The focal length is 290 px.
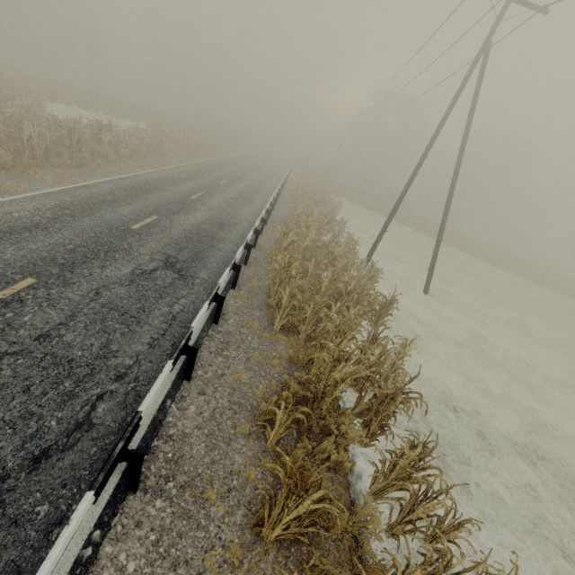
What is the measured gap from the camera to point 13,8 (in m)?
32.9

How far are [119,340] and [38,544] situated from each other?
10.5 ft

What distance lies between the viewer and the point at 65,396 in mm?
4461

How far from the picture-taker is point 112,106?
32688 mm

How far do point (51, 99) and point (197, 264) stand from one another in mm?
32289

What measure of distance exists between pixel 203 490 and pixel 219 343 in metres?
3.18

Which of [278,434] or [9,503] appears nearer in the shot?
[9,503]

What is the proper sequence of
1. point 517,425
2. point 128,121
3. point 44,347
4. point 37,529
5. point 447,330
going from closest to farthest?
1. point 37,529
2. point 44,347
3. point 517,425
4. point 447,330
5. point 128,121

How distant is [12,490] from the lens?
3373mm

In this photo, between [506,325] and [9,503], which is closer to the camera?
[9,503]

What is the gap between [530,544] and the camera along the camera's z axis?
5863mm

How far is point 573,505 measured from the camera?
7.22 m

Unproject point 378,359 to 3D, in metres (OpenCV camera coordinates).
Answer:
(2.27, 1.80, 7.16)

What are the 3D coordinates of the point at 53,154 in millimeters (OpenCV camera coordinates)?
(-10983, -6219, 13492)

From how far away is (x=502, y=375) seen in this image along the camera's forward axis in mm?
11969

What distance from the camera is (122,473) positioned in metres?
3.94

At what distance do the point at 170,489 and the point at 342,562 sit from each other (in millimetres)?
2677

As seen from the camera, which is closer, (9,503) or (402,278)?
(9,503)

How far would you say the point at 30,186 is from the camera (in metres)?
10.7

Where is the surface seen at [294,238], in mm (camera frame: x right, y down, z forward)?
(268, -1945, 11422)

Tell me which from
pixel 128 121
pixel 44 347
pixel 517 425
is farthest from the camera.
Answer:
pixel 128 121

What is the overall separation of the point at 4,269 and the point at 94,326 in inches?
102
